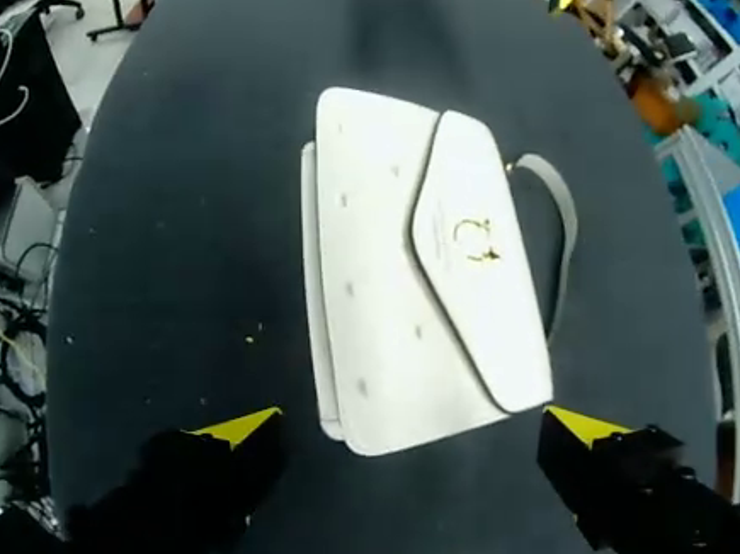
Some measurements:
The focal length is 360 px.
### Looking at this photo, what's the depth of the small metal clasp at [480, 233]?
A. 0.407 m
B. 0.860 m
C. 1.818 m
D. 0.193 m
D

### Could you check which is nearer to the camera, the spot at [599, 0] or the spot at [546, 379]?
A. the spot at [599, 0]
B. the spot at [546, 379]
B

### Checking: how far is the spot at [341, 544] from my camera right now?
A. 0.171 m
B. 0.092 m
A

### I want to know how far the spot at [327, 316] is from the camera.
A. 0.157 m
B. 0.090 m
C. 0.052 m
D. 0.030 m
A

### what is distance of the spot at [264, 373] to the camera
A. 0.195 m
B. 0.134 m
A

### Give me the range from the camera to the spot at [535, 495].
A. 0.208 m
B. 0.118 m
A

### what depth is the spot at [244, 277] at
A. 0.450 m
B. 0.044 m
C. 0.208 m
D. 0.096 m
C

